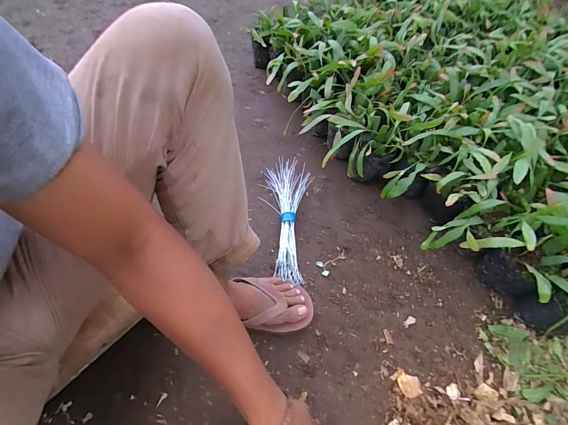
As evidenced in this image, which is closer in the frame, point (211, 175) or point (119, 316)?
point (211, 175)

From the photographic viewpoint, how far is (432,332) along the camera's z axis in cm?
55.2

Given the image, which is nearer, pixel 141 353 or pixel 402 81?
pixel 141 353

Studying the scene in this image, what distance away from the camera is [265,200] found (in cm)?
69.6

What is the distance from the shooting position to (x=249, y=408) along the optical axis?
0.877 feet

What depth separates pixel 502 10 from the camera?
920mm

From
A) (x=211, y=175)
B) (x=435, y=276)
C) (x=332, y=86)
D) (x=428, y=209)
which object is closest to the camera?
(x=211, y=175)

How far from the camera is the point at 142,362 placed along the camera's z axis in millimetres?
492

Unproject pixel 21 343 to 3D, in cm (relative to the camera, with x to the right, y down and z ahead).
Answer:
(-26.7, 13.3, 28.9)

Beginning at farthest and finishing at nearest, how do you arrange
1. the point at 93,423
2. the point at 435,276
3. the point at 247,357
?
1. the point at 435,276
2. the point at 93,423
3. the point at 247,357

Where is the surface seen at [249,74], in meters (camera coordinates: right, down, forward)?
(-0.113, -0.457, 0.941)

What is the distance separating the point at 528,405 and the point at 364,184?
51.0 cm

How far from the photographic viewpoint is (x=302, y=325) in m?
0.515

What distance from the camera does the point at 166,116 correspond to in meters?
0.271

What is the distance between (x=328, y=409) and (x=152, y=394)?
0.289 m

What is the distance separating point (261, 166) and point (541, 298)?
61.4 cm

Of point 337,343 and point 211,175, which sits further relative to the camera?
point 337,343

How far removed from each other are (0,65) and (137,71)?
0.111 meters

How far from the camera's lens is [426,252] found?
0.634 m

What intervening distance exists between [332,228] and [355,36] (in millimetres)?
554

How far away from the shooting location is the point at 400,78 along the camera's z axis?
0.746 meters

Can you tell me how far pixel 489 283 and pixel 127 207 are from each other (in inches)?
26.17

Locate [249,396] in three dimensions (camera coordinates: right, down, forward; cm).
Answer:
(-3.2, 17.2, 26.5)
